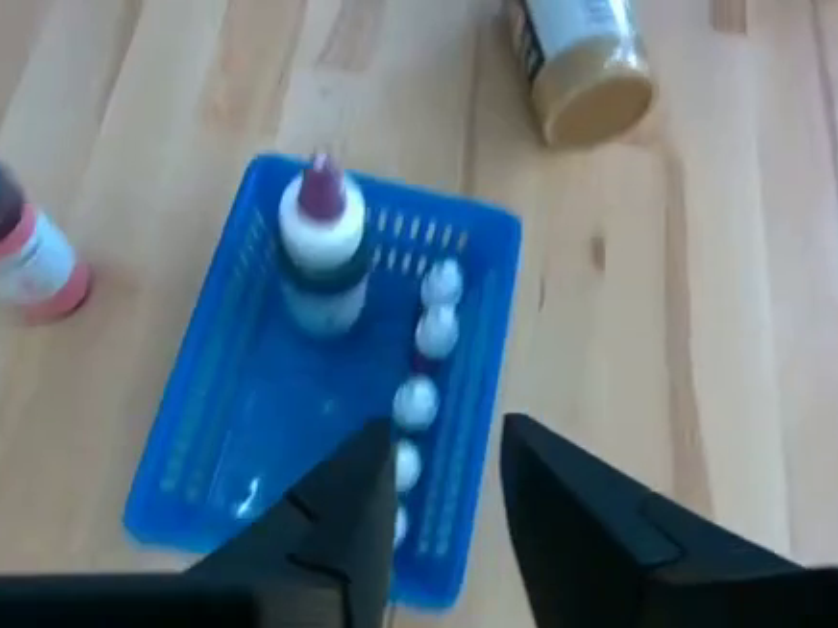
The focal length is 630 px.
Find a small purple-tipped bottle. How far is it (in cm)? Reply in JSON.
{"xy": [321, 210], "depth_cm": 19.4}
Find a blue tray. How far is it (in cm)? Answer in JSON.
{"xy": [275, 392], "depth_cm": 27.7}
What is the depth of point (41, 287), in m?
0.25
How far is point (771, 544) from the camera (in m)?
0.28
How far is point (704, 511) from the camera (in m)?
0.28
